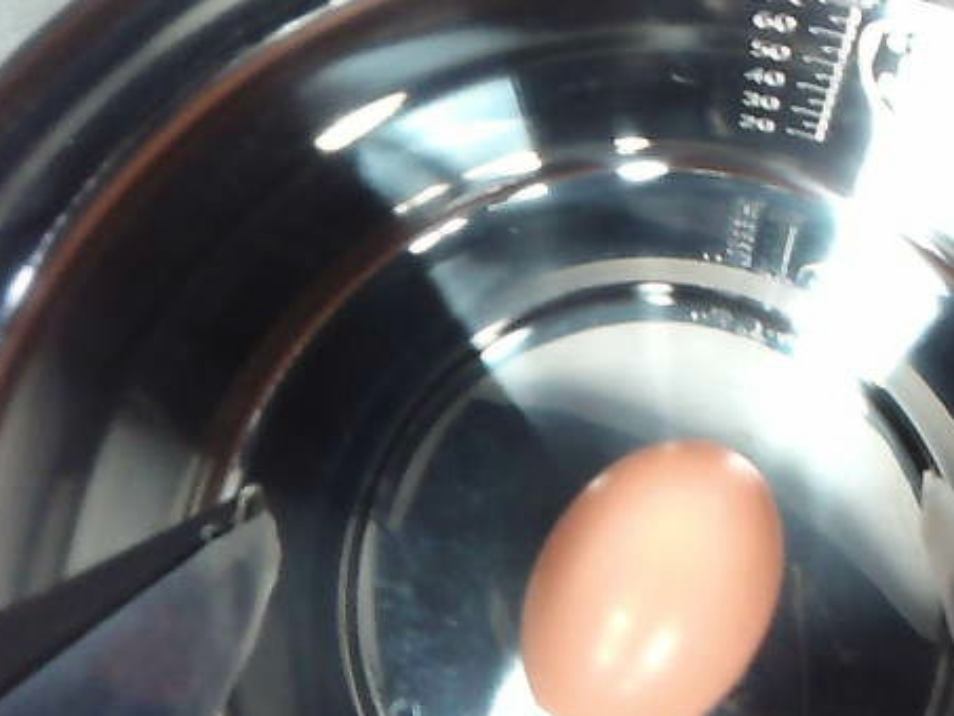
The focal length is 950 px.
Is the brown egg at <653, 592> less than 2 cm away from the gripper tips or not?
No
